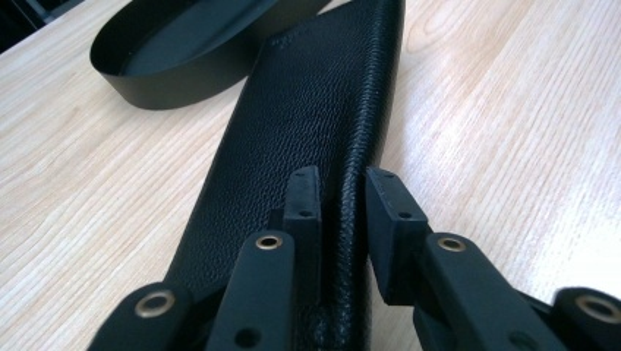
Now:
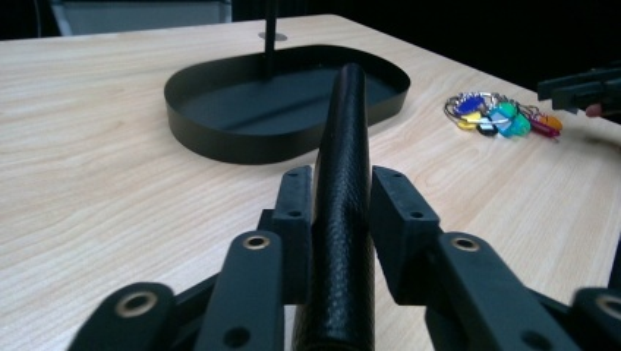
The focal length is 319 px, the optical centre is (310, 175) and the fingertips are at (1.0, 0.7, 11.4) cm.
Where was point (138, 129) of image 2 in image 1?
[93, 108]
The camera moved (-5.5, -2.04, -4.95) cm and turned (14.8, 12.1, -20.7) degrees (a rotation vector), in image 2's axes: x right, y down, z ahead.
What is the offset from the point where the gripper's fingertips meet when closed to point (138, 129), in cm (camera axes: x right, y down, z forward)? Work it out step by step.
Match in image 1: (93, 108)
Lens distortion: small
Without the rotation = (93, 108) rotated by (-14.8, -12.1, 20.7) degrees = (25, 92)
Parallax in x = 25 − 138 = -113 px
Pixels from centre = 25 − 310 = -285 px
Depth = (focal length × move right − pixels from centre × move ahead) ÷ parallax = (319 × (-5.5) − (-285) × (-4.95)) ÷ (-113) = (-1754.5 − 1410.75) ÷ (-113) = -3165.25 ÷ (-113) = 28.0 cm
Right of the camera ≈ -15.3 cm
Down from the camera ≈ -4.1 cm
From the fingertips = (right, down, depth) − fingertips = (-15.3, -4.1, 28.0) − (1.0, 0.7, 11.4) = (-16.3, -4.8, 16.6) cm
Between the fingers? no
